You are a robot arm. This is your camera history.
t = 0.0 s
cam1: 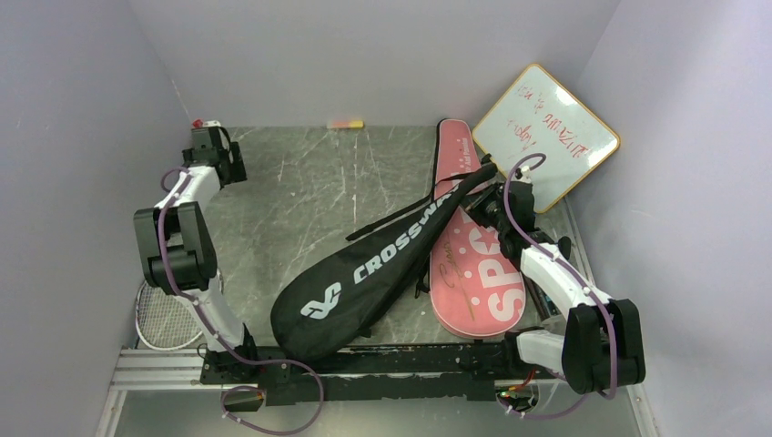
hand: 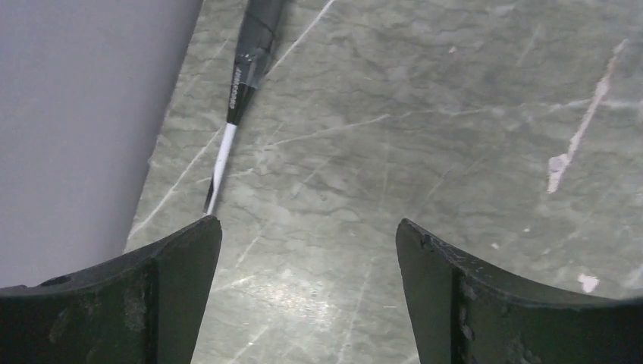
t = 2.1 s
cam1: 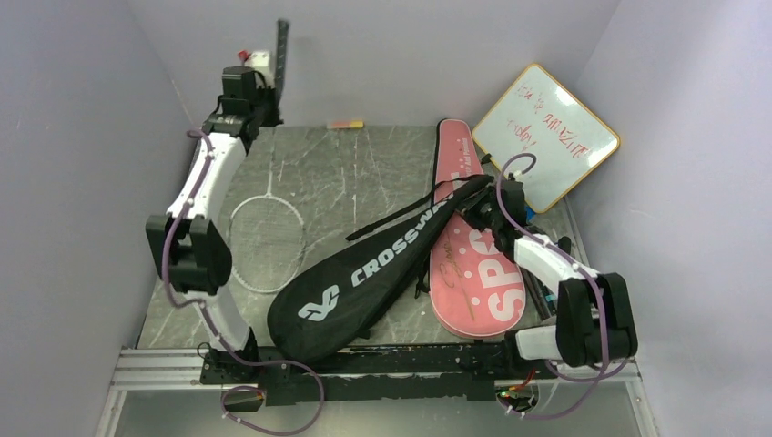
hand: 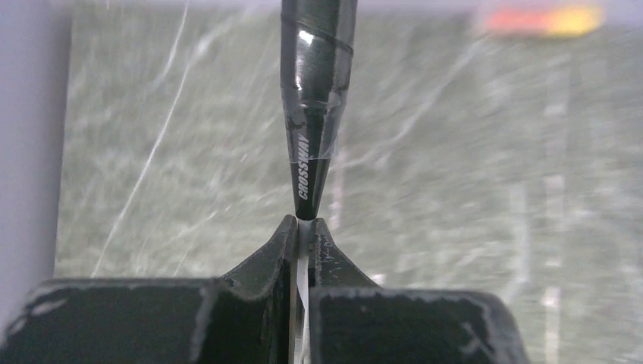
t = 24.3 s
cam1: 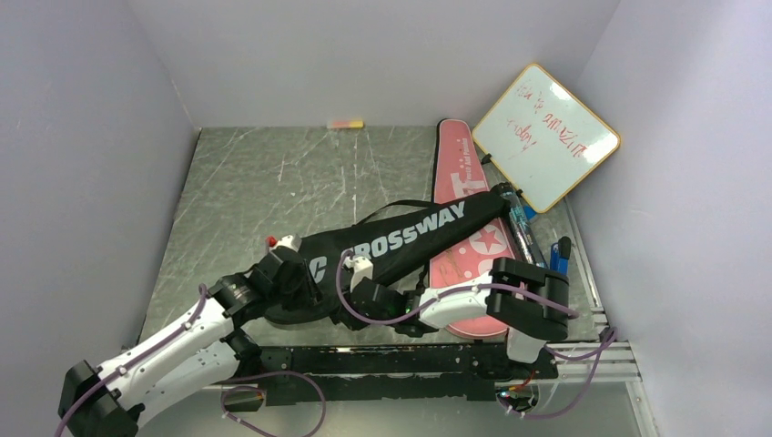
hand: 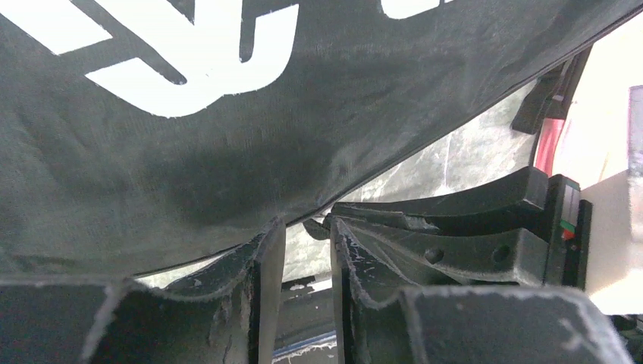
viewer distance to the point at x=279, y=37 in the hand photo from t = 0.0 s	0.237 m
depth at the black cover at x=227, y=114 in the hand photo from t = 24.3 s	0.150 m
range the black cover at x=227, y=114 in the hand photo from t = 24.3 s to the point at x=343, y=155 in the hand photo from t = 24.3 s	0.068 m
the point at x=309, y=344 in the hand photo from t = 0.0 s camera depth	0.246 m
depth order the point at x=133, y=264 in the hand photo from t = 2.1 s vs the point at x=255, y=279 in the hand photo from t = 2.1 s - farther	The point at x=133, y=264 in the hand photo from t = 2.1 s
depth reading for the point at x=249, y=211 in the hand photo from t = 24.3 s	0.179 m
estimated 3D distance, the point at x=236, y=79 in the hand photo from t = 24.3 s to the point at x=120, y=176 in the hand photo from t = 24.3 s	0.067 m
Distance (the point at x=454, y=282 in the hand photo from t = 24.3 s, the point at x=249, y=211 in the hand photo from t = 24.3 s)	0.109 m
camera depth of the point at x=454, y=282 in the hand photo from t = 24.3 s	0.147 m
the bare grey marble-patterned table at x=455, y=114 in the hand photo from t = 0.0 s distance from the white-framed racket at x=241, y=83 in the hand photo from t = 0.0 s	0.147 m
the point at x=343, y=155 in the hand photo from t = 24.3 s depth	0.186 m
